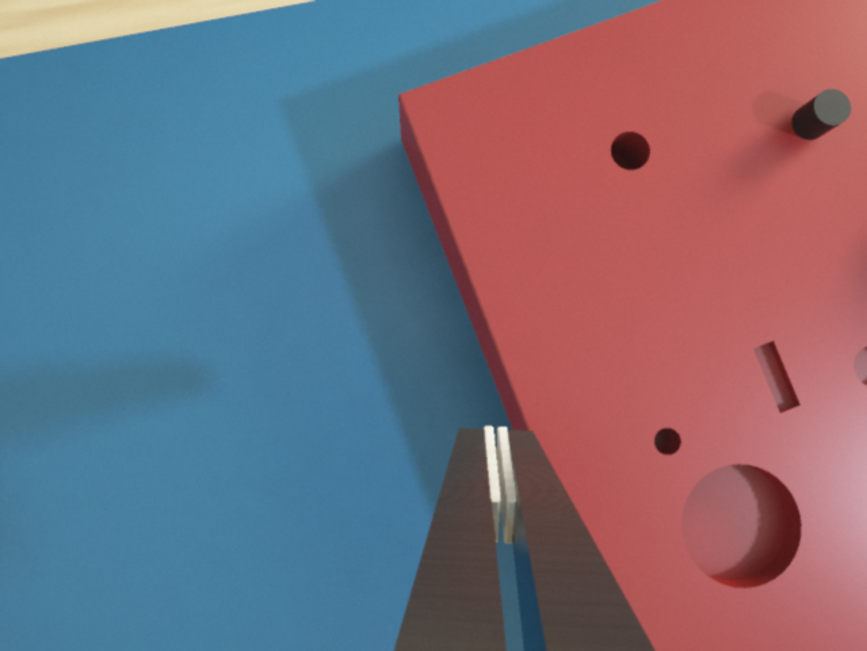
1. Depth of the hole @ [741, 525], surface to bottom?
approx. 8 mm
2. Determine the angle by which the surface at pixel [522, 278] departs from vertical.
approx. 90 degrees
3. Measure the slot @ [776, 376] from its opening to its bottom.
approx. 3 mm
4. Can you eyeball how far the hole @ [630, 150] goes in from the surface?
approx. 19 mm
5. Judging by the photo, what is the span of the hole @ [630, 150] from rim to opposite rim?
approx. 11 mm
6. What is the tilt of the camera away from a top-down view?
approx. 5 degrees
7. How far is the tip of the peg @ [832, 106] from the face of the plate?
approx. 11 mm
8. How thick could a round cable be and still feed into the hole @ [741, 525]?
approx. 31 mm
